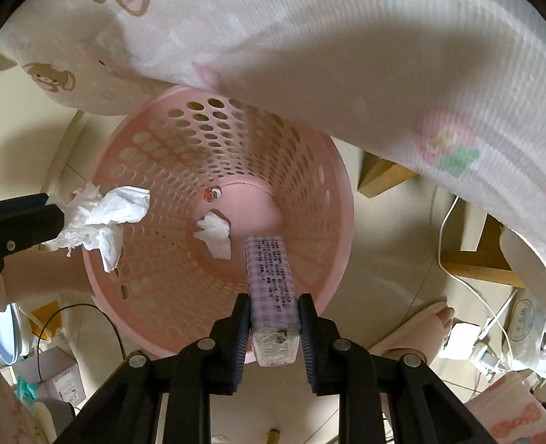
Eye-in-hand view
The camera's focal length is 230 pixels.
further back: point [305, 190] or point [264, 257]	point [305, 190]
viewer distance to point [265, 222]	37.5 cm
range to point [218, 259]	35.8 cm
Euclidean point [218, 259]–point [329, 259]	23.5 cm
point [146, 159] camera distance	22.2 cm
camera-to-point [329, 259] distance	16.3 cm
